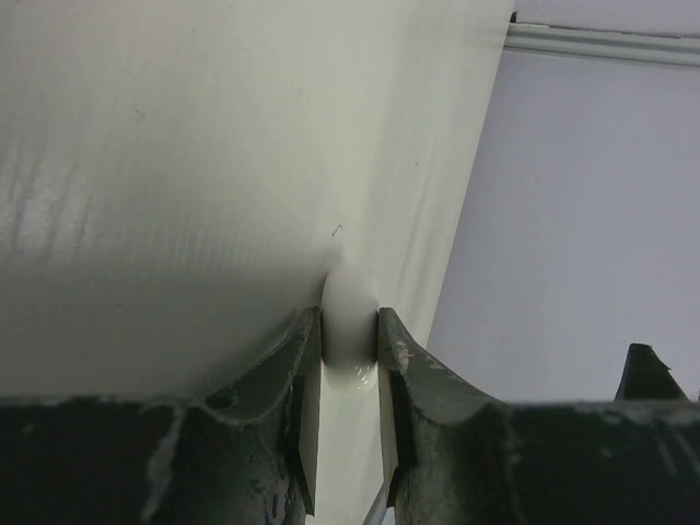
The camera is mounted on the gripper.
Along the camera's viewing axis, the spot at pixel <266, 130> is 10.1 cm out.
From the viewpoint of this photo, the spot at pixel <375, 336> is 14.2 cm away.
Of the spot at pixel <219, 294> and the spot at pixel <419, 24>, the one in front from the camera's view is the spot at pixel <219, 294>.
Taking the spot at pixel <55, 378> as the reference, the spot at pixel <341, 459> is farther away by 21.1 cm.
